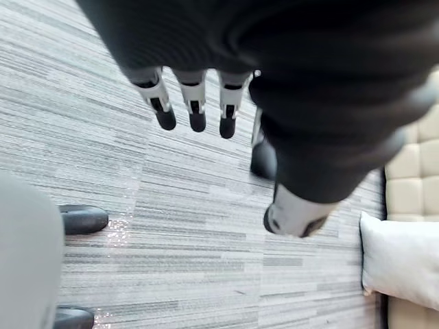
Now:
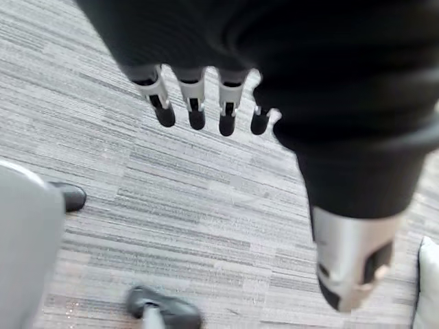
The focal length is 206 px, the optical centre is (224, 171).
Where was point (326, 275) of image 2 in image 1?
moved
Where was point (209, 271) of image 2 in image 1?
[218, 261]
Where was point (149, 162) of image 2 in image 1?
[160, 174]
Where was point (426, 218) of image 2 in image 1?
[361, 197]
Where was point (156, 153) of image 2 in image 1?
[164, 167]
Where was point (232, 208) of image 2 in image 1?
[229, 206]
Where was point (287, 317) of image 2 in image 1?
[278, 287]
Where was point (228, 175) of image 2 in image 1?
[223, 179]
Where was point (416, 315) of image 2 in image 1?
[363, 272]
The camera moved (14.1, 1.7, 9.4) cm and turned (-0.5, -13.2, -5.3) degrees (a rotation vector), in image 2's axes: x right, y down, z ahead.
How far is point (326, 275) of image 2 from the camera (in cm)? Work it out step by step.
In image 1: it moved, so can't triangulate
Depth by eye ~ 12.4 cm
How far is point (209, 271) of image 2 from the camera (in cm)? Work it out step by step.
In image 1: (218, 261)
Lens distortion: small
Corrected for the turn = (218, 261) rotated by (0.5, 13.2, 5.3) degrees = (257, 261)
Parallax in x = 257 - 209 = 48 px
Pixels from centre = 257 - 224 = 33 px
Depth = (focal length * move right - pixels from centre * move ahead) / parallax = (206 * 14.1 - 33 * 9.4) / 48 = (2904.6 - 310.2) / 48 = 2594.4 / 48 = 54.1 cm
